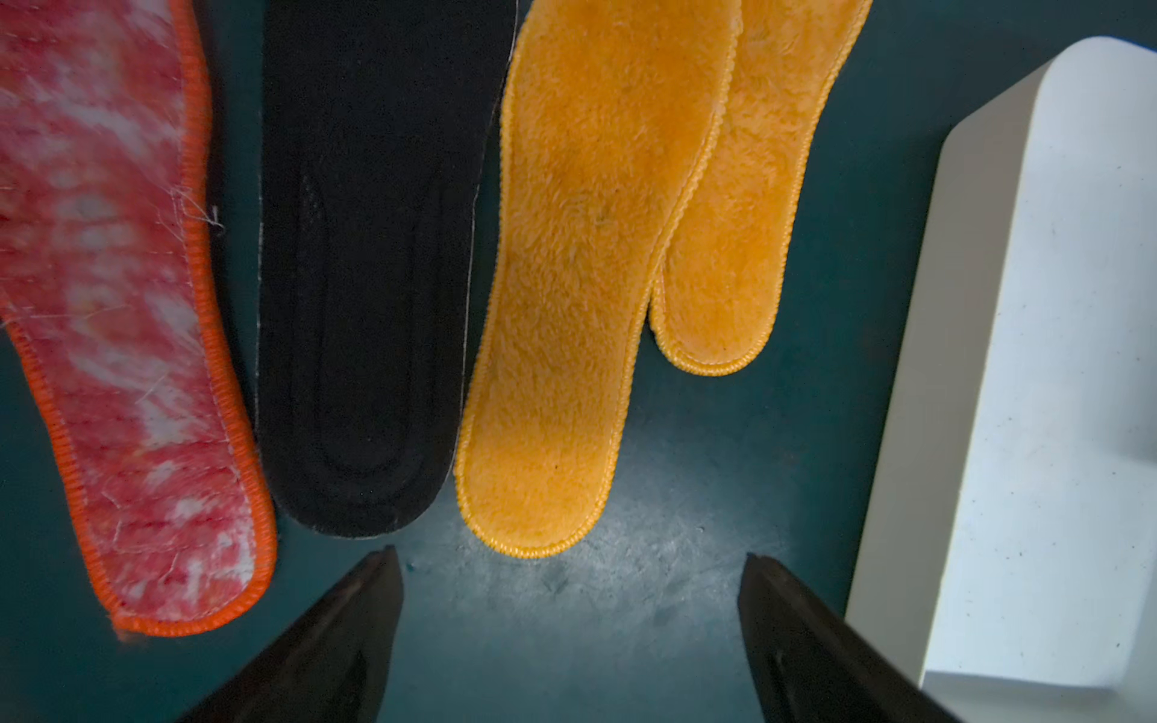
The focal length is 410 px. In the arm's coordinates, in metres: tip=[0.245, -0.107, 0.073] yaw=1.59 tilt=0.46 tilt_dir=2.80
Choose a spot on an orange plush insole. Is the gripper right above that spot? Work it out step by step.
Orange plush insole: pixel (721, 275)
Going straight down, the gripper lands at: (548, 490)
Offset right in the image ≈ 0.068 m
Offset up in the image ≈ 0.076 m
Image right, in the arm's axes = (cos(yaw), sin(yaw)) = (cos(1.59), sin(1.59)) = (-0.019, 1.000)
Image up, in the arm's axes = (-sin(yaw), cos(yaw)) = (-1.000, -0.019)
Move = offset right × image right + offset up × image up = 0.068 × (-0.019, 1.000) + 0.076 × (-1.000, -0.019) = (-0.077, 0.067) m
Goal = tip + move = (0.245, -0.107) + (-0.077, 0.067) = (0.168, -0.040) m
Distance to move = √((-0.077)² + 0.067²) = 0.102 m
Lined up (within 0.02 m)? 0.102 ≥ 0.02, so no
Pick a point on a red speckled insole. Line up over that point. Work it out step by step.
Red speckled insole: pixel (106, 282)
Going straight down, the gripper lands at: (548, 490)
Offset right in the image ≈ -0.138 m
Offset up in the image ≈ 0.069 m
Image right, in the arm's axes = (cos(yaw), sin(yaw)) = (cos(1.59), sin(1.59)) = (-0.019, 1.000)
Image up, in the arm's axes = (-sin(yaw), cos(yaw)) = (-1.000, -0.019)
Move = offset right × image right + offset up × image up = -0.138 × (-0.019, 1.000) + 0.069 × (-1.000, -0.019) = (-0.066, -0.139) m
Goal = tip + move = (0.245, -0.107) + (-0.066, -0.139) = (0.179, -0.246) m
Distance to move = √((-0.066)² + (-0.139)²) = 0.154 m
Already lined up (within 0.02 m)? 0.154 ≥ 0.02, so no
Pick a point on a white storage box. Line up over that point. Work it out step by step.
White storage box: pixel (1002, 598)
Going straight down, the gripper lands at: (548, 490)
Offset right in the image ≈ 0.220 m
Offset up in the image ≈ -0.065 m
Image right, in the arm's axes = (cos(yaw), sin(yaw)) = (cos(1.59), sin(1.59)) = (-0.019, 1.000)
Image up, in the arm's axes = (-sin(yaw), cos(yaw)) = (-1.000, -0.019)
Move = offset right × image right + offset up × image up = 0.220 × (-0.019, 1.000) + (-0.065) × (-1.000, -0.019) = (0.061, 0.221) m
Goal = tip + move = (0.245, -0.107) + (0.061, 0.221) = (0.306, 0.114) m
Distance to move = √(0.061² + 0.221²) = 0.229 m
Already lined up (within 0.02 m)? 0.229 ≥ 0.02, so no
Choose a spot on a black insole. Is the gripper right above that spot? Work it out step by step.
Black insole: pixel (383, 73)
Going straight down, the gripper lands at: (548, 490)
Offset right in the image ≈ -0.055 m
Offset up in the image ≈ 0.136 m
Image right, in the arm's axes = (cos(yaw), sin(yaw)) = (cos(1.59), sin(1.59)) = (-0.019, 1.000)
Image up, in the arm's axes = (-sin(yaw), cos(yaw)) = (-1.000, -0.019)
Move = offset right × image right + offset up × image up = -0.055 × (-0.019, 1.000) + 0.136 × (-1.000, -0.019) = (-0.135, -0.058) m
Goal = tip + move = (0.245, -0.107) + (-0.135, -0.058) = (0.110, -0.165) m
Distance to move = √((-0.135)² + (-0.058)²) = 0.147 m
Lined up (within 0.02 m)? 0.147 ≥ 0.02, so no
